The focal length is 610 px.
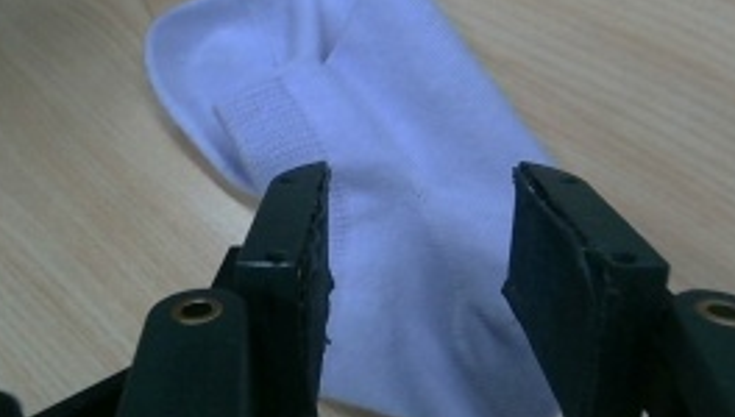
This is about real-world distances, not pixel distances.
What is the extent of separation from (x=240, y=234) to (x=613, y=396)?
9.5 cm

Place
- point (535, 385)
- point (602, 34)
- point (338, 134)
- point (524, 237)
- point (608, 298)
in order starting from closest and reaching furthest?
point (608, 298) < point (524, 237) < point (535, 385) < point (338, 134) < point (602, 34)

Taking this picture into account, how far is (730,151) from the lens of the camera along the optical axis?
152 millimetres

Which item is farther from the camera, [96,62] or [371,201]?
[96,62]

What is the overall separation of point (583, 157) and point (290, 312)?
4.14 inches

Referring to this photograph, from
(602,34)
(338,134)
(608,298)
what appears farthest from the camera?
(602,34)

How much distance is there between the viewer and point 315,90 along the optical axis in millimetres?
154

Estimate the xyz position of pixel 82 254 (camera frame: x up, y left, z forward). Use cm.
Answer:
(-1.1, 6.9, 14.6)

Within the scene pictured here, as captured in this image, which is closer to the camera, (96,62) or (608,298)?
(608,298)

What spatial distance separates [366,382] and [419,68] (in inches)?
3.00

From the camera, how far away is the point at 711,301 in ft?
0.23

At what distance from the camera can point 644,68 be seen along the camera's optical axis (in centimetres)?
16.4

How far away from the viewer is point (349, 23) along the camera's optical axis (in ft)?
0.53

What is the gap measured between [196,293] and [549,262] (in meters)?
0.05

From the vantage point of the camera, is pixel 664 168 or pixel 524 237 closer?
pixel 524 237

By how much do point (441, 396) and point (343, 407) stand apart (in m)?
0.02

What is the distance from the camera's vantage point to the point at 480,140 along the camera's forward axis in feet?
0.45

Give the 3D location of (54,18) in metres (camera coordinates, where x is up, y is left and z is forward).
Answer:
(0.058, 0.095, 0.179)

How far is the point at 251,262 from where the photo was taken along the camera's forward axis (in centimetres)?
7.3

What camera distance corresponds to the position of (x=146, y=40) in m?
0.16

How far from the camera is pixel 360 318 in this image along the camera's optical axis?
0.12m

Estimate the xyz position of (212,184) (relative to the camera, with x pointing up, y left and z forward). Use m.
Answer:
(0.006, 0.039, 0.153)

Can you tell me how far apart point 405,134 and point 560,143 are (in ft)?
0.13
